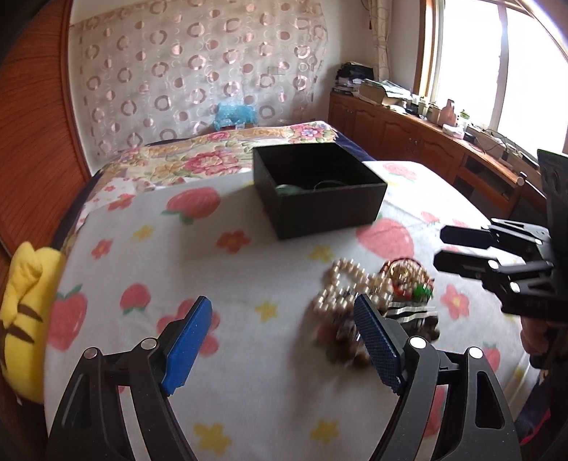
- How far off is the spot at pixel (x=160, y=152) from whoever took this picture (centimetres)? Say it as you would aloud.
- one hundred ten centimetres
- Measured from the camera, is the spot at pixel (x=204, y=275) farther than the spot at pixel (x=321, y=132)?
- no
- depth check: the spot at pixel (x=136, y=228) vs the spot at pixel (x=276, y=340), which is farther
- the spot at pixel (x=136, y=228)
